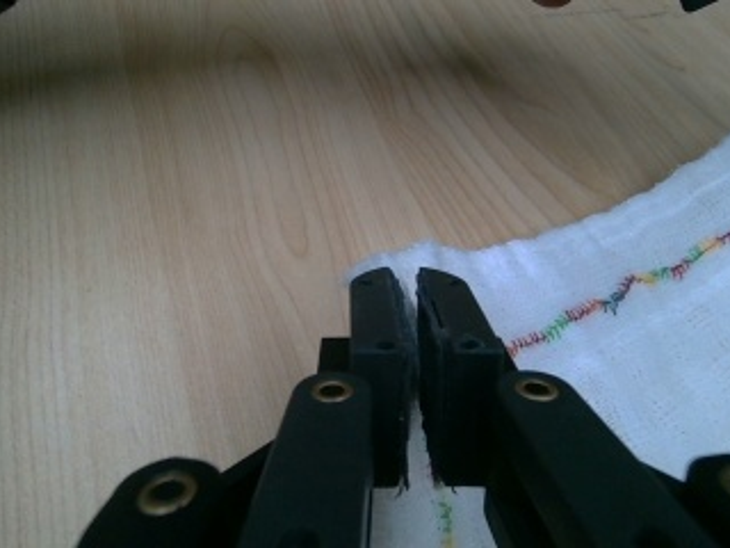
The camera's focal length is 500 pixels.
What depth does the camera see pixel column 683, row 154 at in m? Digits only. 0.225
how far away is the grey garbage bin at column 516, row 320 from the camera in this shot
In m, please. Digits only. Grey garbage bin not found
